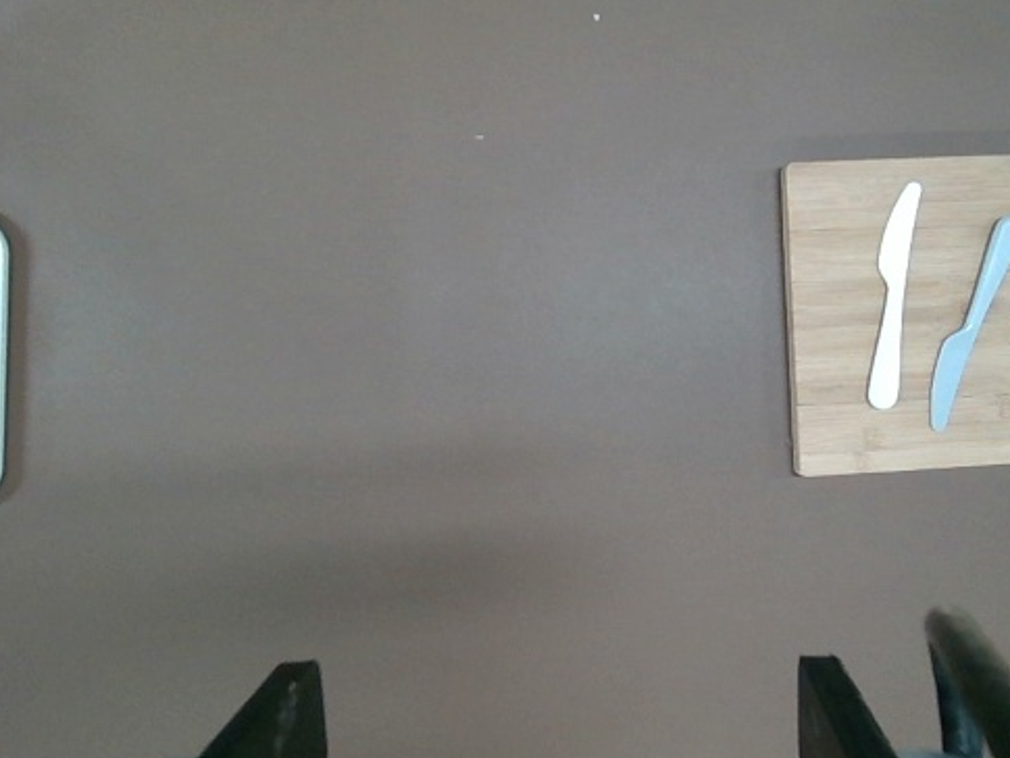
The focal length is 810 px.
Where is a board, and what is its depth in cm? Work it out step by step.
Pixel: (994, 311)
Endpoints: (997, 155), (1006, 466)
Size in pixels = sqrt((1006 - 997)^2 + (466 - 155)^2) = 311 px
True size ≈ 24.0 cm
Distance = focal length * true size / size in pixels = 810 * 24.0 / 311 = 62.5 cm
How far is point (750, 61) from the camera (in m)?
0.618
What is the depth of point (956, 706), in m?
0.131
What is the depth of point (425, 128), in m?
0.605
